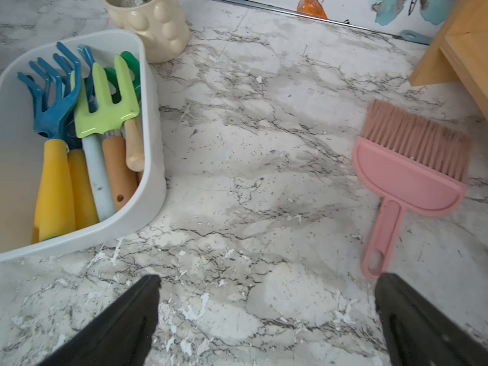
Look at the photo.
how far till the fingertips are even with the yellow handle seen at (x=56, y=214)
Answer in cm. About 9.8 centimeters.
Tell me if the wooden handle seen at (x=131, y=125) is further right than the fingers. No.
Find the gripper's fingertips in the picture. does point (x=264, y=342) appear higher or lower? Lower.
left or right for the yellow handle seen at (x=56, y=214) Left.
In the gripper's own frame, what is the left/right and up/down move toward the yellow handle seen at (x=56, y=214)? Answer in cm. Left: 18.5 centimeters; down: 4.6 centimeters.
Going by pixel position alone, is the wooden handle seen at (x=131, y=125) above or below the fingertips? Above.
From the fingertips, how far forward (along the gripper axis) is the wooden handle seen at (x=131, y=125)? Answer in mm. About 169 millimeters.
